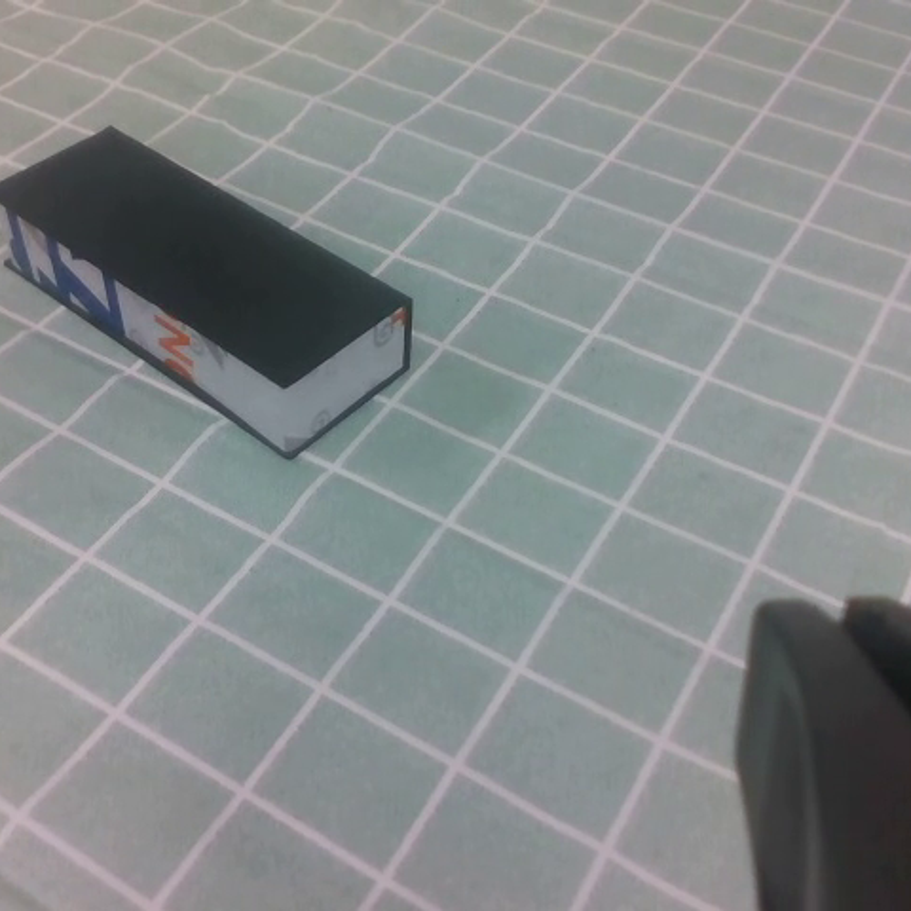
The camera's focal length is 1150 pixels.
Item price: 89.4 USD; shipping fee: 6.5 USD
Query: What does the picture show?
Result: A rectangular box with a black top and white printed sides sits on a green surface with a white grid, with part of a dark gripper at the lower right.
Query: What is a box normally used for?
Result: Storing or holding things
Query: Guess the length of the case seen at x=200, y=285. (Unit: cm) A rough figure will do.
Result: 17
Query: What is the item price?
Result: 89.4 USD
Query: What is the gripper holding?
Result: The gripper doesn't appear to be holding anything.
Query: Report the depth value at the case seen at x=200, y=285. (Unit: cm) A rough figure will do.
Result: 43
